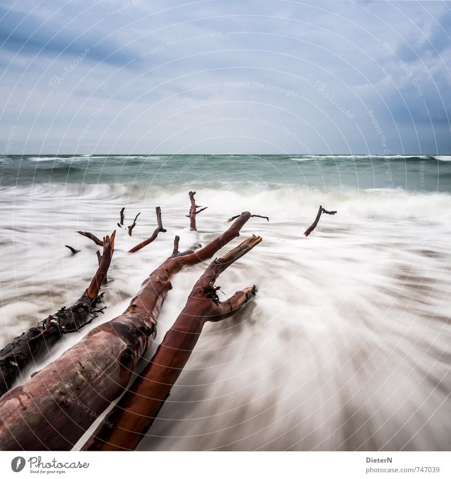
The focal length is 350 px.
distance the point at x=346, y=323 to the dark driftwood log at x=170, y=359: 5 ft
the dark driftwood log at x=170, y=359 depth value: 6 ft
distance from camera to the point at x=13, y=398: 5 ft
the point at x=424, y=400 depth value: 6 ft
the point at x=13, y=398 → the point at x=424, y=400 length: 7 ft
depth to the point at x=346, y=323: 8 ft
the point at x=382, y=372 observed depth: 7 ft
